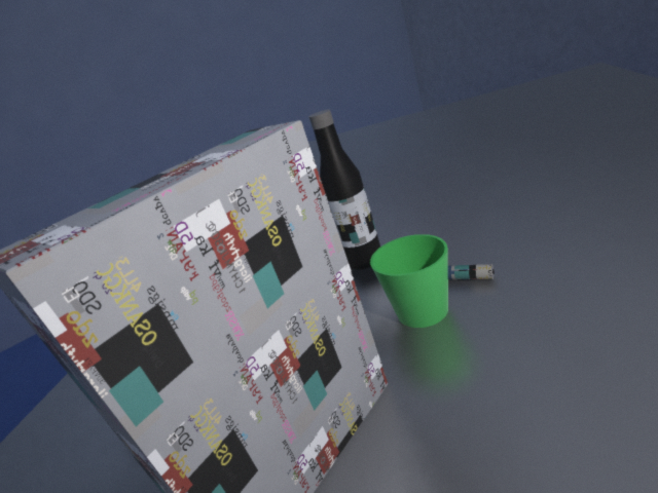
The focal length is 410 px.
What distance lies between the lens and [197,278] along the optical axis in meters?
0.240

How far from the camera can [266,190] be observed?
275 mm

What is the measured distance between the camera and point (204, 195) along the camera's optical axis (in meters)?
0.240

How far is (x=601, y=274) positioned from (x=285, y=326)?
368 millimetres

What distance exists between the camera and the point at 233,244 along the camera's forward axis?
0.258m

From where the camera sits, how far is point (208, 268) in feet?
0.803

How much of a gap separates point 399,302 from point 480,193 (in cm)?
36.6

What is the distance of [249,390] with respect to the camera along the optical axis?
10.81 inches

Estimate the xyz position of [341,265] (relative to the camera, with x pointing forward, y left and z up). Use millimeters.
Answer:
(340, -11, -16)

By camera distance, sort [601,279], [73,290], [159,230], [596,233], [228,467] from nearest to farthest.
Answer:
[73,290] → [159,230] → [228,467] → [601,279] → [596,233]

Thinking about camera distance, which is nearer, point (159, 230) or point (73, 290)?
point (73, 290)

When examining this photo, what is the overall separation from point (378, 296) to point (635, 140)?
22.27 inches

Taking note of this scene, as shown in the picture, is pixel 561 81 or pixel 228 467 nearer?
pixel 228 467

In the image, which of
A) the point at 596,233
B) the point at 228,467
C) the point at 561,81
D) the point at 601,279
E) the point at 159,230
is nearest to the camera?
the point at 159,230

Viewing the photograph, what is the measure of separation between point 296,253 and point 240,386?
99mm

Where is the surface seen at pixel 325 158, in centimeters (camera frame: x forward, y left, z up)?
(55.9, 0.5, 12.0)

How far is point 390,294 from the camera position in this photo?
17.88 inches

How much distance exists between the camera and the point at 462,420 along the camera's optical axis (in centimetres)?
34.9

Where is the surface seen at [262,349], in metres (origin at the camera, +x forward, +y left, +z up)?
(0.281, 0.045, -0.071)

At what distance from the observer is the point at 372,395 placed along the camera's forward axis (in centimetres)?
38.8

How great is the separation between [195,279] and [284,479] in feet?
0.568

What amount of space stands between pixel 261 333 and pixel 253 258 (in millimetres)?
52

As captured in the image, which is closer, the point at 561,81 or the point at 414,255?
the point at 414,255
